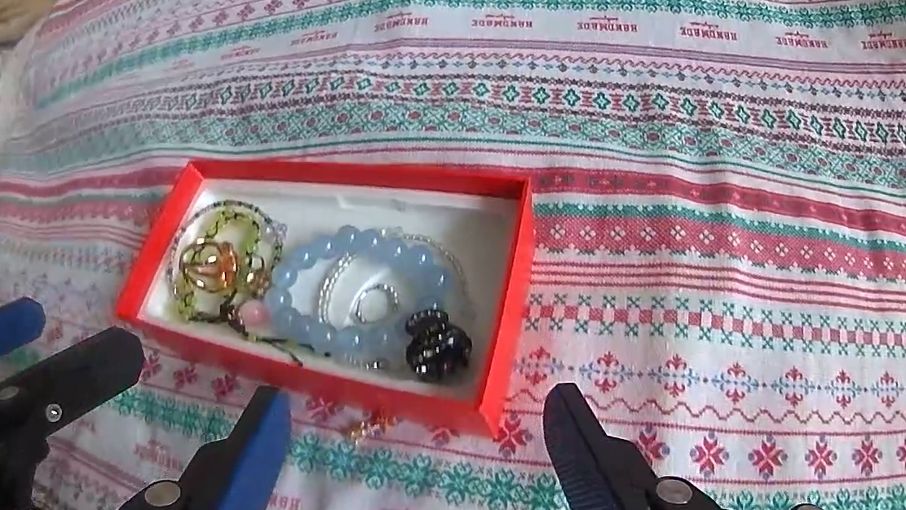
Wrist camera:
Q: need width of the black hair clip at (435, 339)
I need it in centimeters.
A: 2.6 cm
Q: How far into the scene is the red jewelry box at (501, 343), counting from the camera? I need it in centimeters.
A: 16.8 cm
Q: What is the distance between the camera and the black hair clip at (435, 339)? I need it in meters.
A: 0.174 m
